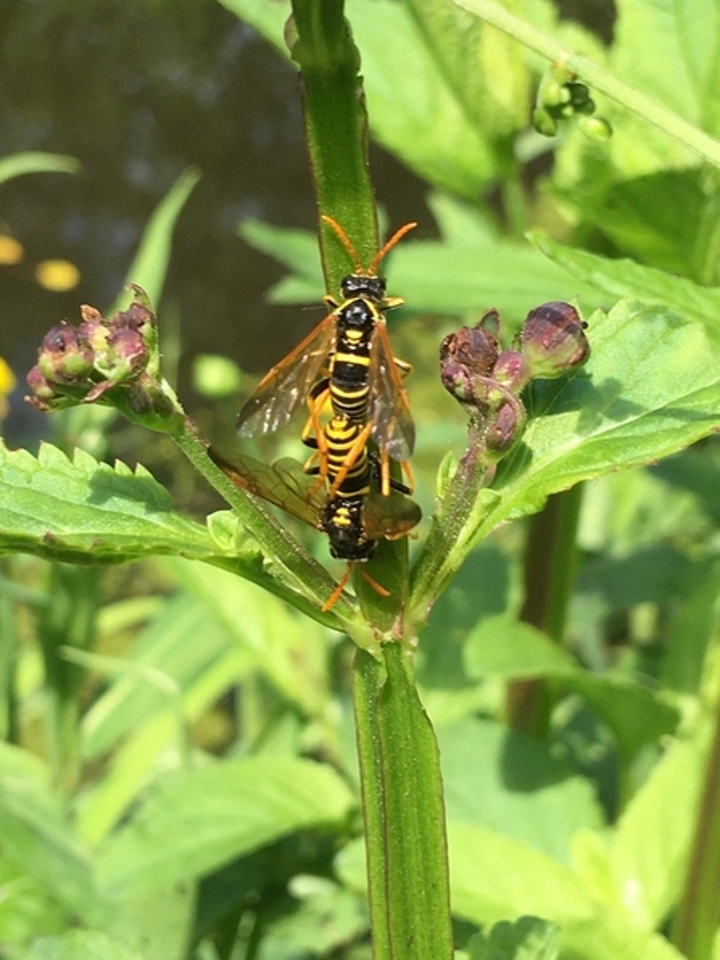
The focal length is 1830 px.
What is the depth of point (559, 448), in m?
0.133
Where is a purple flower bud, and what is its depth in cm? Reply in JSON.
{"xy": [553, 340], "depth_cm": 12.8}
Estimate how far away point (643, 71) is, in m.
0.178
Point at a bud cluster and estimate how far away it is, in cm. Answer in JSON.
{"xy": [509, 369], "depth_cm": 12.8}
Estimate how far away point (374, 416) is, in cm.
13.2
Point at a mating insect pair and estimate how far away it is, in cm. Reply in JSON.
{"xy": [350, 427], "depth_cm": 13.5}
